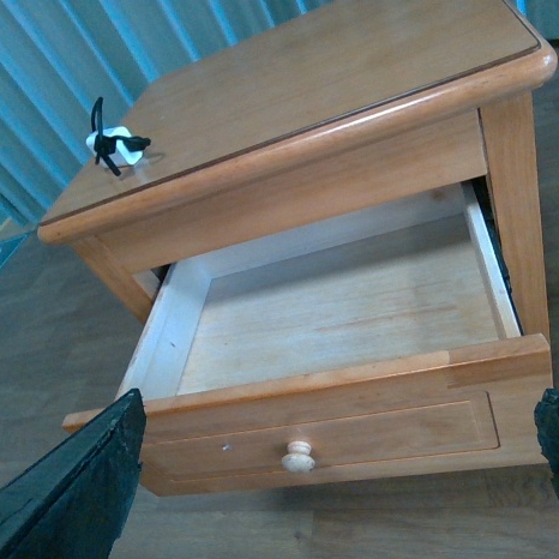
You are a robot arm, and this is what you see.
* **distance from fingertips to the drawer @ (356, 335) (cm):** 37.9
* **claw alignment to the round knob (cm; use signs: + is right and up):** (-0.5, -22.0)
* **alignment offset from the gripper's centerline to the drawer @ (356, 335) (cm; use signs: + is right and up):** (5.4, -20.4)
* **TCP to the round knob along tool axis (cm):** 17.1
